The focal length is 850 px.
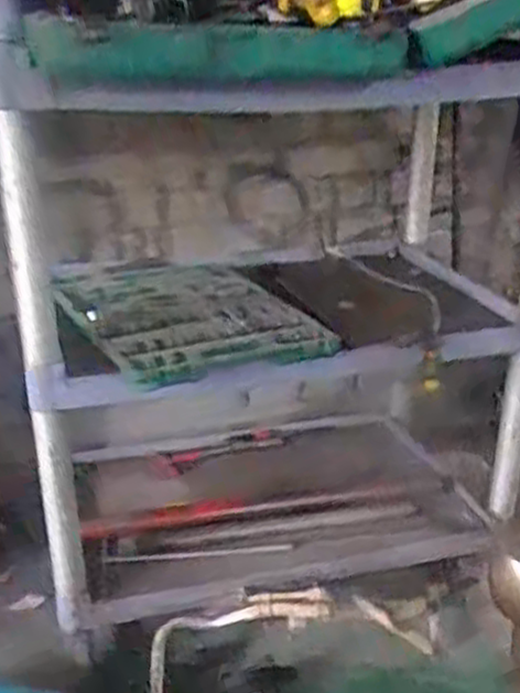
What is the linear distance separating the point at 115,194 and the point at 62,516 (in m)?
0.563

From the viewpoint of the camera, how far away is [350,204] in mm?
1551

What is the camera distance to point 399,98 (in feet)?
3.502

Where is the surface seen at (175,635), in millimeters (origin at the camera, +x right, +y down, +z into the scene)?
(-114, 389, 1115)

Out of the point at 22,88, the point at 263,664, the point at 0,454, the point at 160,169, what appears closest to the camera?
the point at 22,88

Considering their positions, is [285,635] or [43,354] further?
[285,635]

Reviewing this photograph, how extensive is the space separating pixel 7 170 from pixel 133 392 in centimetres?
26.9

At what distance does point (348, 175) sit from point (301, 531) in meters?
0.644

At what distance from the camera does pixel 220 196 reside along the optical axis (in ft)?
4.808

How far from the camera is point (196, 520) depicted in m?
1.215

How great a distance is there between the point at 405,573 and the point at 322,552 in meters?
0.127

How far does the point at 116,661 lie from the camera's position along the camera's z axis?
3.861 feet

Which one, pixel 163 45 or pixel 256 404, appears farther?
pixel 256 404

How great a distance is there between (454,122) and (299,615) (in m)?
0.811

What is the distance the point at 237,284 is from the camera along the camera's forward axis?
115.4 cm

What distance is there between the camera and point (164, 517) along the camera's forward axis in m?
1.219

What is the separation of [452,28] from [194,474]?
0.836m

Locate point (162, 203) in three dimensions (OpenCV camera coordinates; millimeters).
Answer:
(-160, -233, 1442)

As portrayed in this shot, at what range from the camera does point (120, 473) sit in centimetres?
145.3

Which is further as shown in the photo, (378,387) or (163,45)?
(378,387)

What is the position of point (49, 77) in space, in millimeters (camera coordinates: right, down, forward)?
(-216, -273, 914)

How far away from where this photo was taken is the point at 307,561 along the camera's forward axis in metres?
1.197

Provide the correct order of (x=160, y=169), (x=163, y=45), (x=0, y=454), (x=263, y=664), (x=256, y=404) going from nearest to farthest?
(x=163, y=45) < (x=263, y=664) < (x=0, y=454) < (x=160, y=169) < (x=256, y=404)
